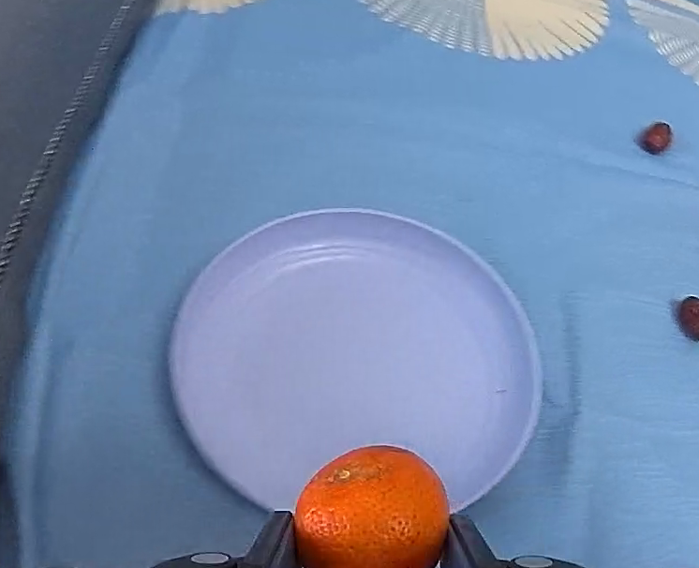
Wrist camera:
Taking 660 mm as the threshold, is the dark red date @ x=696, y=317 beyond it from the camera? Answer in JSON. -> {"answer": false}
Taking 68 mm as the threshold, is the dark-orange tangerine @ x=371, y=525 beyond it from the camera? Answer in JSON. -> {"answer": true}
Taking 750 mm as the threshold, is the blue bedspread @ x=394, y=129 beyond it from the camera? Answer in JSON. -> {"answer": false}
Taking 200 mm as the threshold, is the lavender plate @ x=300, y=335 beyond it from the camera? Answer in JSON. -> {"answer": true}
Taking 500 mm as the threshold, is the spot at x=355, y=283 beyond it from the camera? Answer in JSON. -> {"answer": false}
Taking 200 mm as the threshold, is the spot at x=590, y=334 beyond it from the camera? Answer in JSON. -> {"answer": true}
